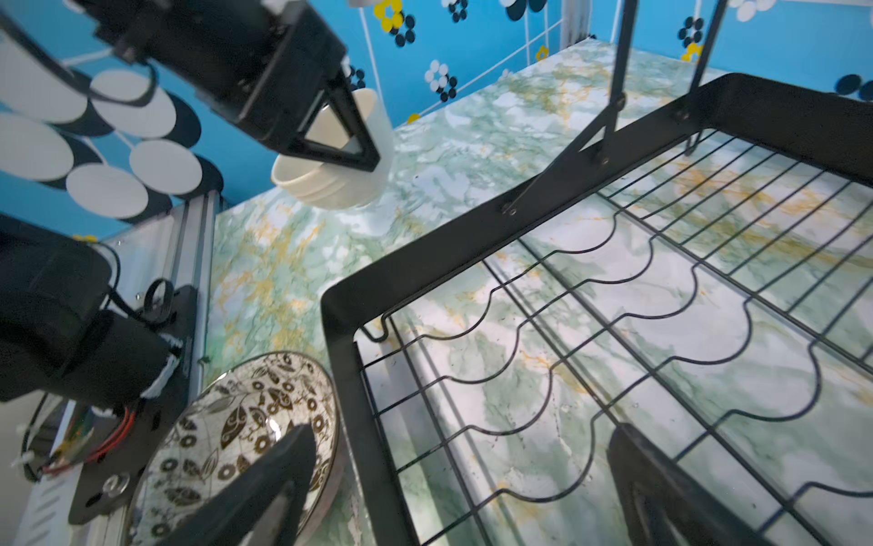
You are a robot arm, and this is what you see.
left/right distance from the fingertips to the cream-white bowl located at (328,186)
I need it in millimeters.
left by 106
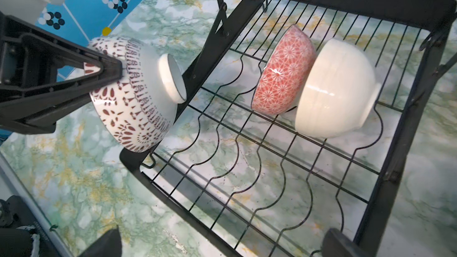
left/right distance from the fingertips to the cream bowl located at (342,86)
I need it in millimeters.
right by 127
